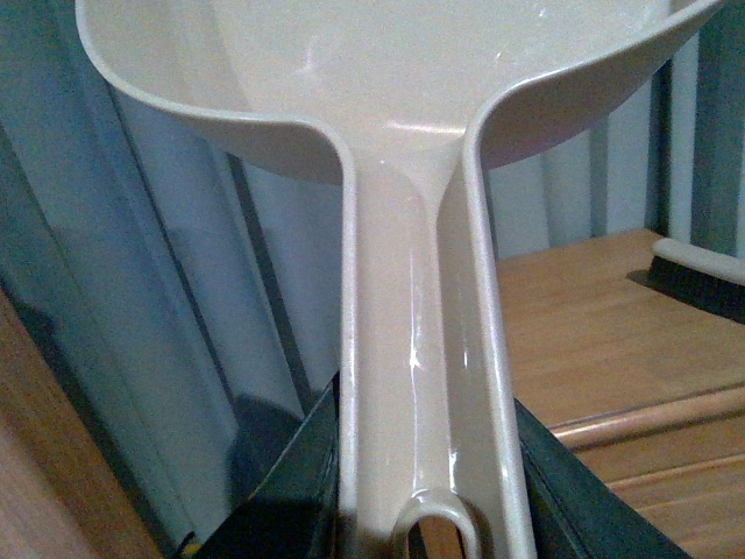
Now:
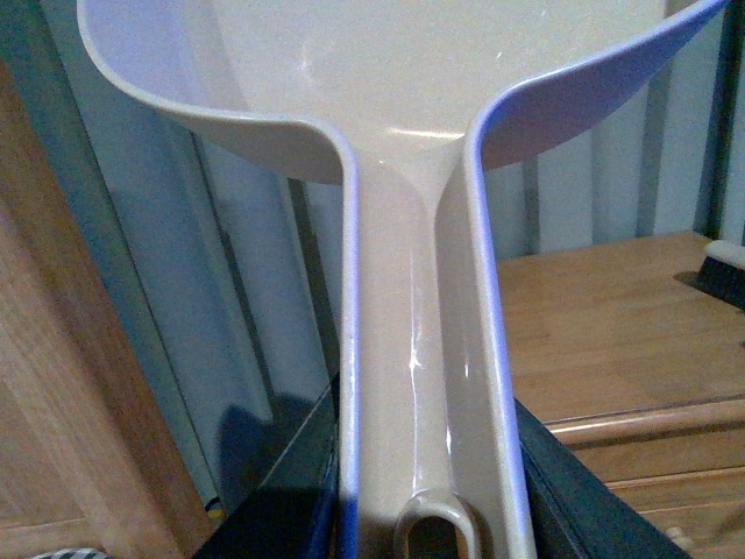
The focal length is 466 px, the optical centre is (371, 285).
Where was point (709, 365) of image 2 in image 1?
[661, 365]
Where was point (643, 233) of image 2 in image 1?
[597, 234]
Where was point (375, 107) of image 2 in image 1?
moved
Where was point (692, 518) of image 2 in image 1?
[657, 517]
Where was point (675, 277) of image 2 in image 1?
[627, 277]
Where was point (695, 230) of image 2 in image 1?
[646, 227]
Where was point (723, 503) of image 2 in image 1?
[685, 499]
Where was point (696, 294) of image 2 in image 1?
[647, 292]
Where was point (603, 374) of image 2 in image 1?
[561, 382]
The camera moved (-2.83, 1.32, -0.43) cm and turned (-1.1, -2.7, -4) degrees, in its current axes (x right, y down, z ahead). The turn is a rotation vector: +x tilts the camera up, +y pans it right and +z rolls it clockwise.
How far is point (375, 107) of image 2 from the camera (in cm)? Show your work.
Same point in image 1: it moved, so can't triangulate
Depth by eye ≈ 17.8 cm
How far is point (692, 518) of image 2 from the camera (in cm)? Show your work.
Same point in image 1: (657, 517)
Lens distortion: small
Without the rotation = (657, 517) rotated by (1.1, 2.7, 4) degrees = (668, 533)
Parallax in x = 668 - 692 = -24 px
Pixels from centre = 668 - 371 = 297 px
Depth = (focal length · move right - pixels from centre · move ahead) / parallax = (466 · (-2.83) - 297 · (-0.43)) / (-24) = (-1318.78 - (-127.71)) / (-24) = -1191.07 / (-24) = 49.6 cm
